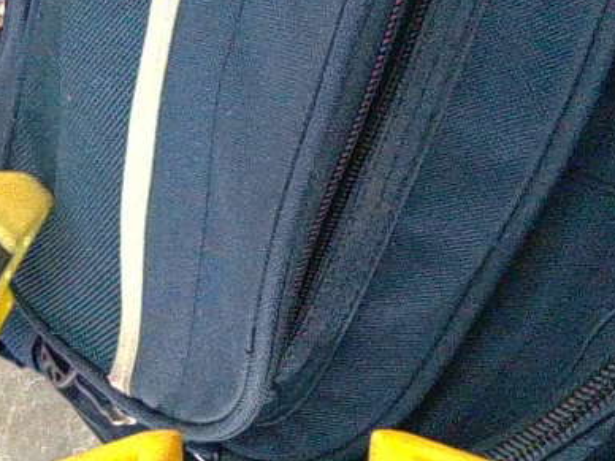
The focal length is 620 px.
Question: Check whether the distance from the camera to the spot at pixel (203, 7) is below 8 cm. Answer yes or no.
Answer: No

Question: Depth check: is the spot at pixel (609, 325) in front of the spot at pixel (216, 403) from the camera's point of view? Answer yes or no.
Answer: Yes

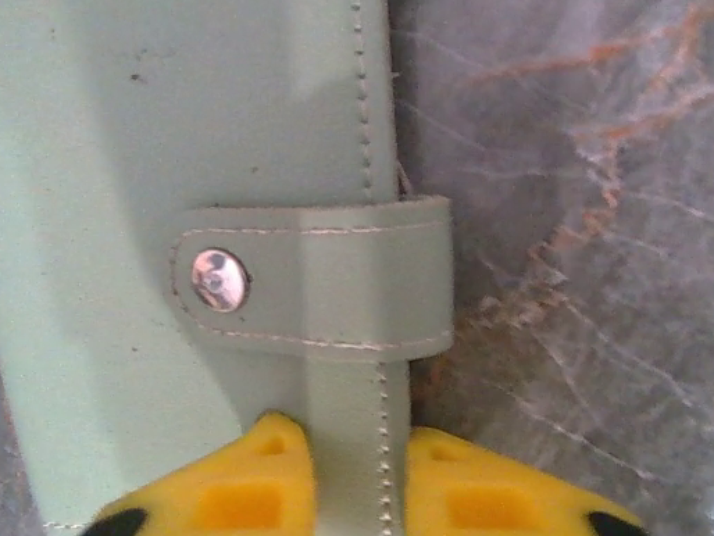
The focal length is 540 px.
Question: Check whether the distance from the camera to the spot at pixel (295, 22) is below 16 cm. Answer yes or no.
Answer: Yes

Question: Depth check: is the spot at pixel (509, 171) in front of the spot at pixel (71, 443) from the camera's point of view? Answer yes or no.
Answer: Yes

